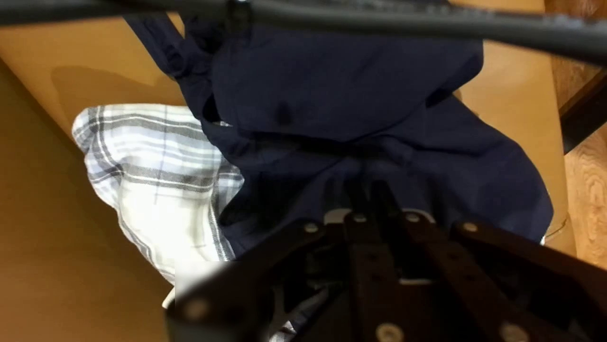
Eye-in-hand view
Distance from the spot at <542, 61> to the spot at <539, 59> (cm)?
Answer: 0.5 cm.
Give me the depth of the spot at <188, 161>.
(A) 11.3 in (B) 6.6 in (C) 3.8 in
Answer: (A)
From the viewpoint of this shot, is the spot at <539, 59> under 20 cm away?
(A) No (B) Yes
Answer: (A)
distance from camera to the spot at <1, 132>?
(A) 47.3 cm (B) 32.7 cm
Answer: (B)
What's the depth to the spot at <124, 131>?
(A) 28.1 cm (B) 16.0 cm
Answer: (A)
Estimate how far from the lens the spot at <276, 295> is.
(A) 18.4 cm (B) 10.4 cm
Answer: (B)
